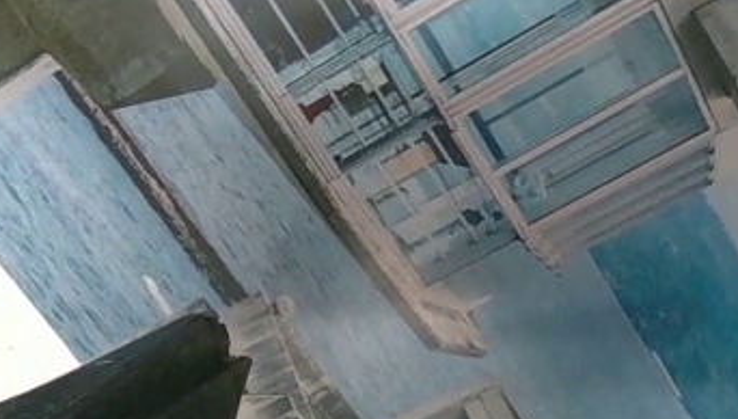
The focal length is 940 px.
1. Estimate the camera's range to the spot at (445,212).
16.5 centimetres
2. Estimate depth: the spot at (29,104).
17.5 centimetres
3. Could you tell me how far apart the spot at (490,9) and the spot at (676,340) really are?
6.7 centimetres
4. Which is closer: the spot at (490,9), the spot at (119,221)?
the spot at (490,9)
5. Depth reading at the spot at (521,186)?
16.0 centimetres
